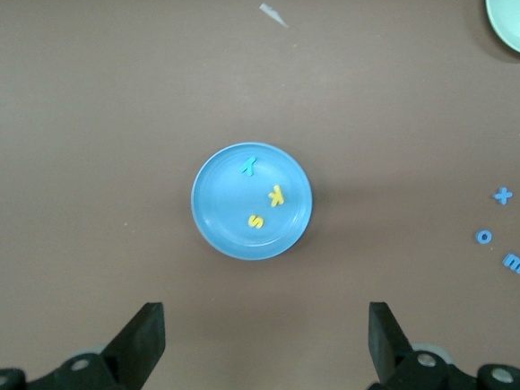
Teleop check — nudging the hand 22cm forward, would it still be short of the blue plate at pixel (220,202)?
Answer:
Yes.
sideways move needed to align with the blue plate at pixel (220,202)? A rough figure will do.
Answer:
11cm to the left.
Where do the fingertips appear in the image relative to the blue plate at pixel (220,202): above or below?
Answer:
Below.
